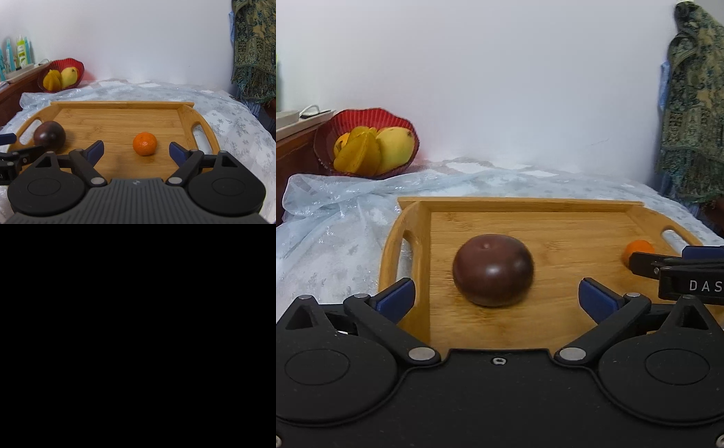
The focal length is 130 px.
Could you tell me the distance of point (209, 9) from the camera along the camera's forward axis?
39.9 centimetres

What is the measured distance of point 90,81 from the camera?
0.611 m

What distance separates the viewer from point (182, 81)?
1.993 feet

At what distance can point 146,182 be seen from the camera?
56 millimetres

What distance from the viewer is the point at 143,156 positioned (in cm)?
19.9

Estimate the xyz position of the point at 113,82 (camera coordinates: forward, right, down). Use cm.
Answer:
(57.1, -11.0, -13.0)

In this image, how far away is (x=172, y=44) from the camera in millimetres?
524

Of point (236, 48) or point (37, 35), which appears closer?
point (236, 48)

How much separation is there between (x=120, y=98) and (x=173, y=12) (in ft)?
1.470

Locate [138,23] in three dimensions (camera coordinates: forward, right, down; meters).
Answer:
(0.490, 0.004, -0.389)

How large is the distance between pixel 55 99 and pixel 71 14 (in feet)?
1.514

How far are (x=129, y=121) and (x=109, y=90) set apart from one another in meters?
0.227

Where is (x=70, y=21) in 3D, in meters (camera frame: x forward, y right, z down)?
(0.490, -0.340, -0.458)

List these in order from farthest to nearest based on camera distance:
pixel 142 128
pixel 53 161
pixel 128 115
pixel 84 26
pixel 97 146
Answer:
pixel 84 26 > pixel 128 115 > pixel 142 128 > pixel 97 146 > pixel 53 161

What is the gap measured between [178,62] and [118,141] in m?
0.491

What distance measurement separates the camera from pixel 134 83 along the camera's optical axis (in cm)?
56.0

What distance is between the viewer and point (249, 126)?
10.56 inches

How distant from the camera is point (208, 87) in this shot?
0.551 metres

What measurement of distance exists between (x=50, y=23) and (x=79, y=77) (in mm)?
429

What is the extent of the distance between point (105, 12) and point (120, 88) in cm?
37.9

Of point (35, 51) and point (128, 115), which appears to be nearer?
point (128, 115)

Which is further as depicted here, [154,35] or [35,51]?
[35,51]

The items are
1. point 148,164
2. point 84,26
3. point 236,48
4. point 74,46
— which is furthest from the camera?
point 74,46
